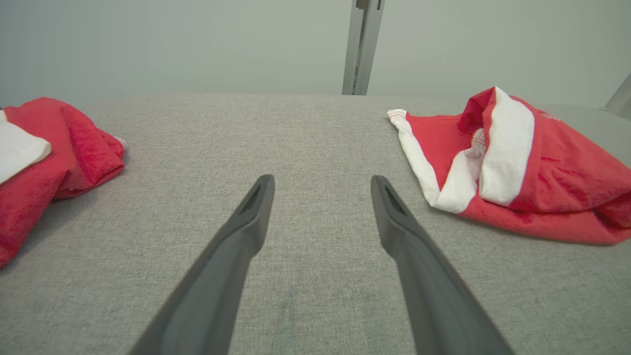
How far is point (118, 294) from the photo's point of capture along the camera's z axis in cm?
14.6

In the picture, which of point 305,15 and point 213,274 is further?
point 305,15

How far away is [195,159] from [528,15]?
0.87m

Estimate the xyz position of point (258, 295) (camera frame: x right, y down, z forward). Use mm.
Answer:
(-36, 80, 151)

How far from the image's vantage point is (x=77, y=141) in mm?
199

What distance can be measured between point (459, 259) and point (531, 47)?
81.7 cm

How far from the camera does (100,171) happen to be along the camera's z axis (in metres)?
0.20

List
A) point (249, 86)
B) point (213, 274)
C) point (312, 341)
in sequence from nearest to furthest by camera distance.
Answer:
1. point (213, 274)
2. point (312, 341)
3. point (249, 86)

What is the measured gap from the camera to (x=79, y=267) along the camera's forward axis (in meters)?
0.15

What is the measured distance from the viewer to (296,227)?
0.19 meters

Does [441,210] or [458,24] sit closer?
[441,210]

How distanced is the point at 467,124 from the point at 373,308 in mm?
250

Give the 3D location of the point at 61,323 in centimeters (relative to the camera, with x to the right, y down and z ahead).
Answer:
(-15.2, 9.2, 13.1)

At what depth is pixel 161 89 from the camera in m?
0.64

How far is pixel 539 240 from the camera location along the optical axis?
0.19 m

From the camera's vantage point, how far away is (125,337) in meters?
0.13

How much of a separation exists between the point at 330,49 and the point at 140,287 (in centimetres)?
63.1

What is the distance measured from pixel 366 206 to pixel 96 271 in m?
0.20

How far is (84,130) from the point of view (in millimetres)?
206

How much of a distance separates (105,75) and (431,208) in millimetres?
799

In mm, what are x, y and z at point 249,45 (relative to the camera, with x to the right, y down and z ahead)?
(-165, -310, 593)

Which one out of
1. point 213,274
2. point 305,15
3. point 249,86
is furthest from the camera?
point 249,86
